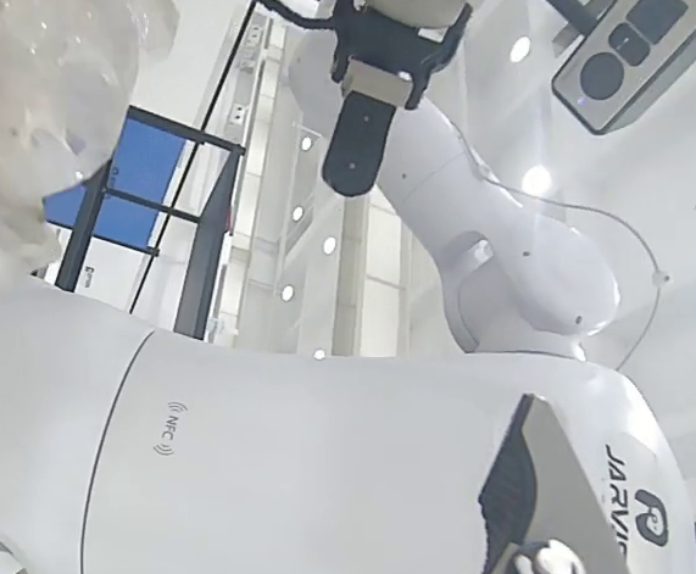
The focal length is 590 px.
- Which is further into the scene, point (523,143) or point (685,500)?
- Point (523,143)
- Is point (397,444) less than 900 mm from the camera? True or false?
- True
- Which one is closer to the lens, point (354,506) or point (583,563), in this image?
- Point (583,563)
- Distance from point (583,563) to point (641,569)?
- 318 mm
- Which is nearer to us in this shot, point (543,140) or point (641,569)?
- Point (641,569)
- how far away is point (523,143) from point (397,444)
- 5160 mm
